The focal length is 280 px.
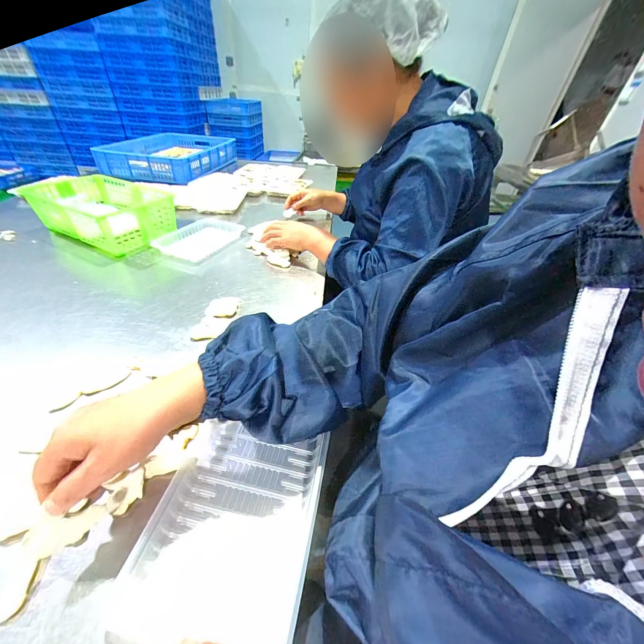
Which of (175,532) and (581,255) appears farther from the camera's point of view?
(175,532)

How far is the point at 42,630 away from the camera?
222 millimetres

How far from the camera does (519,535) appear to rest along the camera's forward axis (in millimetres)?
153

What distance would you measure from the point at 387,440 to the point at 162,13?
2346mm

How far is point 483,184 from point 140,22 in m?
2.028

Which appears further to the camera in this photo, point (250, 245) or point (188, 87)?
point (188, 87)

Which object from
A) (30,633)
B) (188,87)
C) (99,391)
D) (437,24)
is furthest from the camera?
(188,87)

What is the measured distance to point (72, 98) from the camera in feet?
6.202

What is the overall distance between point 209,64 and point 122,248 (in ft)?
7.297

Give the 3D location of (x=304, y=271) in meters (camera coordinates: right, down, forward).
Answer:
(-0.042, -0.120, 0.674)

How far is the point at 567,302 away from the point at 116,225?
788 millimetres

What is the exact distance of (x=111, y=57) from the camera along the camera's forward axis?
1674 millimetres

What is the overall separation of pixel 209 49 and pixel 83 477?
2.668m

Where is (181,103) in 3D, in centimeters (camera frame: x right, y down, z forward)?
(-100.8, -156.3, 200.5)

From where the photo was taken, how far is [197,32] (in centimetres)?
172.1

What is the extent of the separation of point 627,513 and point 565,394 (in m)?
0.051

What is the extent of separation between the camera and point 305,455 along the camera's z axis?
1.115 feet

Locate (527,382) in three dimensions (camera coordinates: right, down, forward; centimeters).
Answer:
(11.8, 3.5, 16.5)

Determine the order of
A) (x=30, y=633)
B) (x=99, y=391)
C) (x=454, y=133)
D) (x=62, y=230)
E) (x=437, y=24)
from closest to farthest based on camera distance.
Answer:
(x=30, y=633) < (x=99, y=391) < (x=454, y=133) < (x=437, y=24) < (x=62, y=230)

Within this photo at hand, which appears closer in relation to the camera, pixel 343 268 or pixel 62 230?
pixel 343 268

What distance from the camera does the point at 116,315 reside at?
0.506 meters

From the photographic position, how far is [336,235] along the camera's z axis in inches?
39.74

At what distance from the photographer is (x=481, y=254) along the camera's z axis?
19.2 cm
